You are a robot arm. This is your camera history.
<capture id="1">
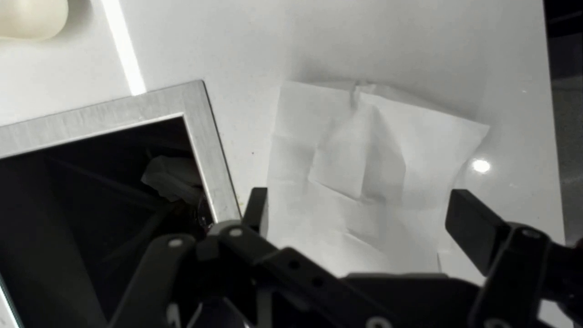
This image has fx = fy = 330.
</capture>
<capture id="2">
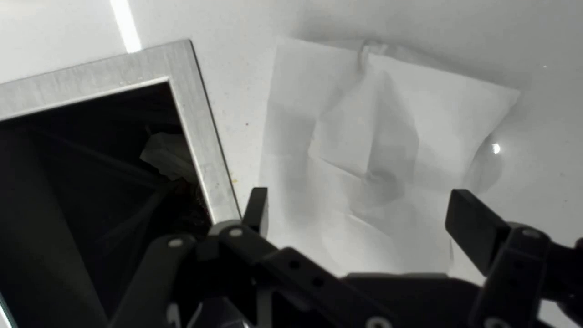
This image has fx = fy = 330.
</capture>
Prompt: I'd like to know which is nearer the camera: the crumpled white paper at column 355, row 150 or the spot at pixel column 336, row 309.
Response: the spot at pixel column 336, row 309

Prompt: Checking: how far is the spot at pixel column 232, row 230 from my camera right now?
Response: 11.5 cm

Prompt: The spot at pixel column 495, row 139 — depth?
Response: 18.6 cm

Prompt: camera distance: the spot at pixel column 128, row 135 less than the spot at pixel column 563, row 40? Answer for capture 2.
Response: no

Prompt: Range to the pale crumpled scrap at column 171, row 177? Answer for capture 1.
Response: 54.0 cm

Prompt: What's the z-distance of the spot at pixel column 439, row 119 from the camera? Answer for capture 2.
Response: 18.4 cm

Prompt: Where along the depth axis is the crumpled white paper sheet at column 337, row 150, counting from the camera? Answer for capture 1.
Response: 20.9 cm

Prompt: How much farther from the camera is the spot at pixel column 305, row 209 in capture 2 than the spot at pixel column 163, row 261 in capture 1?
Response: 10.1 cm

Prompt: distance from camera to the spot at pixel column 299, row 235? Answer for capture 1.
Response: 22.0 cm

